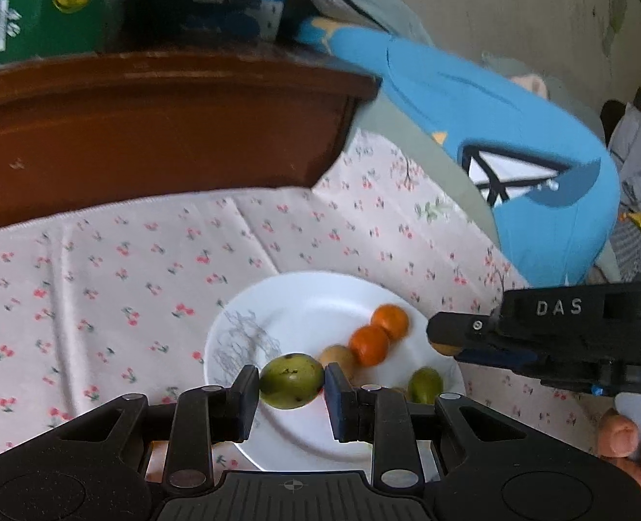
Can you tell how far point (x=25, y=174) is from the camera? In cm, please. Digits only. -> 26.3
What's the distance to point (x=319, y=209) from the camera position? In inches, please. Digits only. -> 17.5
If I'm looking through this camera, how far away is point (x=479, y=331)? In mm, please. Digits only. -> 171
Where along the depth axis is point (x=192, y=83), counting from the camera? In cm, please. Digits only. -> 30.4
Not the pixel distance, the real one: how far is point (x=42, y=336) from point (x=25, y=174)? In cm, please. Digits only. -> 17.2
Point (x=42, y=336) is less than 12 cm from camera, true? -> No.
